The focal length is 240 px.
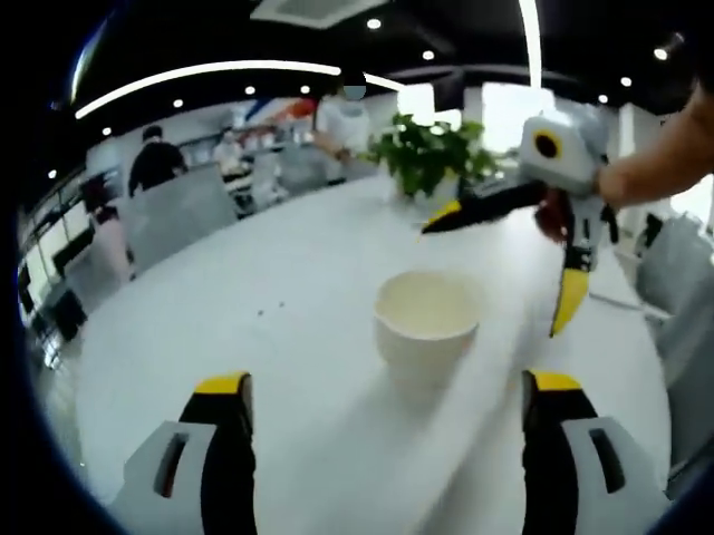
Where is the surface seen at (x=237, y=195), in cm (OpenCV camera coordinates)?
(-151.5, -82.7, 207.8)

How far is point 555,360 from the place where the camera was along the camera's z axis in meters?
0.211

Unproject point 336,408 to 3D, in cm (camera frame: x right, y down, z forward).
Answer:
(-4.2, 12.7, 19.7)

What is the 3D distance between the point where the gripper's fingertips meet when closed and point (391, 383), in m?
0.113

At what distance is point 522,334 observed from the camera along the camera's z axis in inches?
10.04

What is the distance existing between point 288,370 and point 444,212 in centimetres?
23.7

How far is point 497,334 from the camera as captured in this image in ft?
0.857

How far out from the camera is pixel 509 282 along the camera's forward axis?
352 mm

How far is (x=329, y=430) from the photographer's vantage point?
0.176m

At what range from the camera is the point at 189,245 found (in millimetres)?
650

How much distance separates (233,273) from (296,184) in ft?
6.470

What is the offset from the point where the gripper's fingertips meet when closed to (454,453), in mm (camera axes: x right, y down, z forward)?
(64, 99, 26)

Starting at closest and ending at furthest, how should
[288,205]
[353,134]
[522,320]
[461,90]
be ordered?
[522,320]
[288,205]
[353,134]
[461,90]

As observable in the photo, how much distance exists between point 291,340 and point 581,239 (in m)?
0.326

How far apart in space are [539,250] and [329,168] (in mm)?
1216

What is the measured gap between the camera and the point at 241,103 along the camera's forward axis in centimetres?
335.5

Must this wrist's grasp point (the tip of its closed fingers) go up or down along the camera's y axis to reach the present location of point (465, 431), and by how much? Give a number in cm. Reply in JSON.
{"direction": "down", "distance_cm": 8.8}

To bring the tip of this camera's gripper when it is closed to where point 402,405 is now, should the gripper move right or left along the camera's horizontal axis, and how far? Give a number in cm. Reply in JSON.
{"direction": "right", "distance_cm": 2.2}

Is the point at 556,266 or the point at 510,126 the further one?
the point at 510,126

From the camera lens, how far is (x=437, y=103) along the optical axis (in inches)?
69.49

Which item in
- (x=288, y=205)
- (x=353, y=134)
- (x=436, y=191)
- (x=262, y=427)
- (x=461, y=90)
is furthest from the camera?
(x=461, y=90)

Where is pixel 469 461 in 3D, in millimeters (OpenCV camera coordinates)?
(73, 155, 140)

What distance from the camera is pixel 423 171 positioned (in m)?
0.595

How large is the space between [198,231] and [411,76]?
5745 millimetres

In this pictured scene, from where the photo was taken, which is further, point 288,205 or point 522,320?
point 288,205

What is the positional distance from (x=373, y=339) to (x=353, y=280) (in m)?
0.135

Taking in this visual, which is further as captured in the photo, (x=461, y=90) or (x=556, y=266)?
(x=461, y=90)
